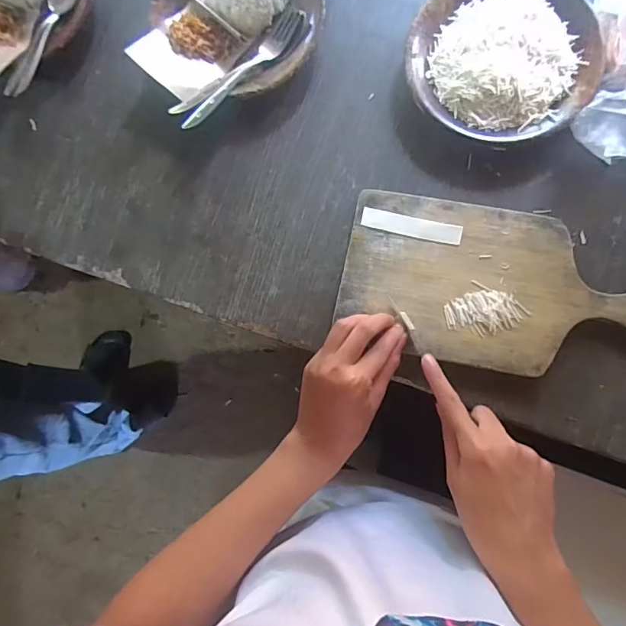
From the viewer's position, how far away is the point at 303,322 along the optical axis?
1.545 ft

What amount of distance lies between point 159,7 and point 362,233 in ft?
1.120

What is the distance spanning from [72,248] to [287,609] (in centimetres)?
42.7

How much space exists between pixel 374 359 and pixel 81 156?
1.344 feet

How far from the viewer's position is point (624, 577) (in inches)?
24.70

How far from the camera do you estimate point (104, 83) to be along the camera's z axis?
53.2 centimetres

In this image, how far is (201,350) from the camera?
1453 mm

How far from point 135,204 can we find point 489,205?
38.4 cm

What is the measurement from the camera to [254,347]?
147.1cm

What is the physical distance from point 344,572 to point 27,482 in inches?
60.51

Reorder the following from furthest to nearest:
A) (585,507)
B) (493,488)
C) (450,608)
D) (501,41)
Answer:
(585,507) > (501,41) > (493,488) > (450,608)

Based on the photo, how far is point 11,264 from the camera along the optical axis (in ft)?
4.937

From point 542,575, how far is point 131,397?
138.1 cm

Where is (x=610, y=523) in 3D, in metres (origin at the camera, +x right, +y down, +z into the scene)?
(0.433, 0.306, 0.647)

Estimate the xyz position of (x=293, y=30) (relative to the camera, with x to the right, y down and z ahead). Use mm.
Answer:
(-21, -305, 489)

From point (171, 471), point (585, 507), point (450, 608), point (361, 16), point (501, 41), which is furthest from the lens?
point (171, 471)

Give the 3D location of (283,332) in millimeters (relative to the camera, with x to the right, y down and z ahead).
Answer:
(-31, 20, 473)

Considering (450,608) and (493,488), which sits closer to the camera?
(450,608)

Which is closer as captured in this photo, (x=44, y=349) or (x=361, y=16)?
(x=361, y=16)

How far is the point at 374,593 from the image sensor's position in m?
0.312

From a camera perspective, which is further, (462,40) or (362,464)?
(362,464)

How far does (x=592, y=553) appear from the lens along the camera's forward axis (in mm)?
650

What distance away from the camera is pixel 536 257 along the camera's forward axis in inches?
17.36
